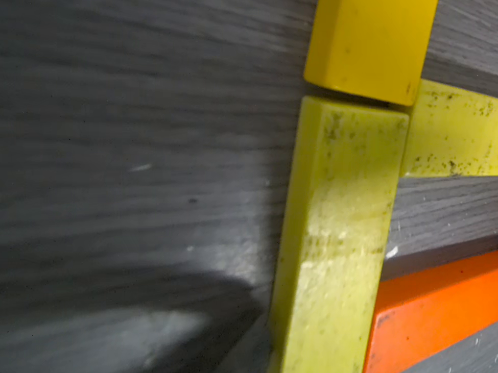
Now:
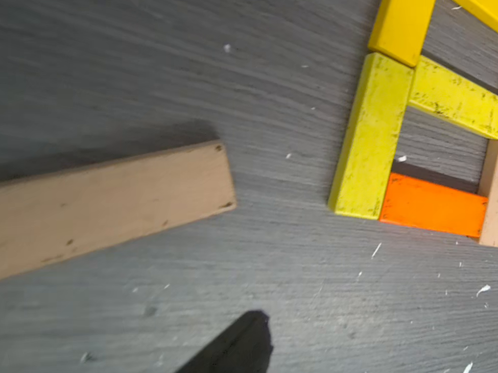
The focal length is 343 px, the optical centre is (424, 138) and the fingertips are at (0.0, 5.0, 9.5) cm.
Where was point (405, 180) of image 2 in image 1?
[400, 309]
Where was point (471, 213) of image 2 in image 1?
[496, 293]
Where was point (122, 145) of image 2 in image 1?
out of view
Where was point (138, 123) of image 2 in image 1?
out of view
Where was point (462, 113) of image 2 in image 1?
[492, 160]
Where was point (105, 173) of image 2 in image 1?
out of view
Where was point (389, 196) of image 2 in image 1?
[375, 348]
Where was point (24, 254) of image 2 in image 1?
out of view
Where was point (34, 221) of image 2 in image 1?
out of view
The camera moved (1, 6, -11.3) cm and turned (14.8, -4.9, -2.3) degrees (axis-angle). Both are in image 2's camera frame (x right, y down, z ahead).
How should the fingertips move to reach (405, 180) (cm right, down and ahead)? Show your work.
Same point in image 1: (400, 309)
Lens distortion: small
With the camera's turn undone = (400, 309) rotated by (-14.8, 4.9, 2.3) degrees = (418, 438)
Shift in y = 438 − 180 = 258 px
Pixels from centre = 438 − 138 = 300 px
Depth = (focal length × move down − pixels from centre × move ahead) ÷ shift = (343 × 6 − 300 × (-11.3)) ÷ 258 = (2058 − (-3390)) ÷ 258 = 5448 ÷ 258 = 21.1 cm
Right of the camera ≈ -1.2 cm
Down from the camera ≈ 2.4 cm
From the fingertips = (right, down, depth) − fingertips = (-1.2, 2.4, 21.1) − (0.0, 5.0, 9.5) = (-1.2, -2.6, 11.6) cm
Between the fingers? no
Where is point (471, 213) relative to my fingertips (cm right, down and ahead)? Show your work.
Same point in image 1: (496, 293)
Lens distortion: small
With the camera's turn undone = (496, 293) rotated by (-14.8, 4.9, 2.3) degrees = (534, 427)
Shift in y = 427 − 213 = 214 px
Pixels from centre = 427 − 138 = 289 px
Depth = (focal length × move down − pixels from centre × move ahead) ÷ shift = (343 × 6 − 289 × (-11.3)) ÷ 214 = (2058 − (-3265.7)) ÷ 214 = 5323.7 ÷ 214 = 24.9 cm
Right of the camera ≈ 3.4 cm
Down from the camera ≈ 5.0 cm
From the fingertips = (right, down, depth) − fingertips = (3.4, 5.0, 24.9) − (0.0, 5.0, 9.5) = (3.4, 0.0, 15.4) cm
Between the fingers? no
